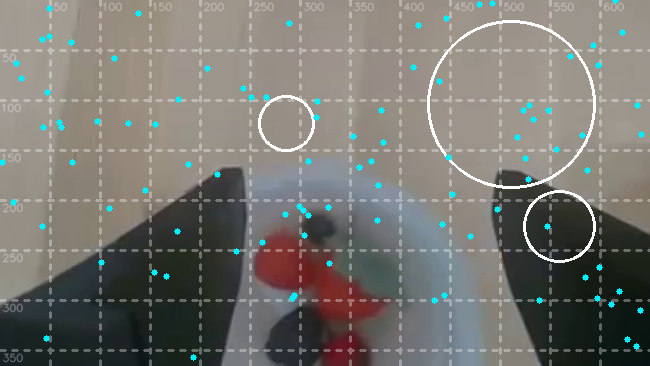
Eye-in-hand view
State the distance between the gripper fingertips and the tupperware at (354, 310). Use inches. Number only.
4.9
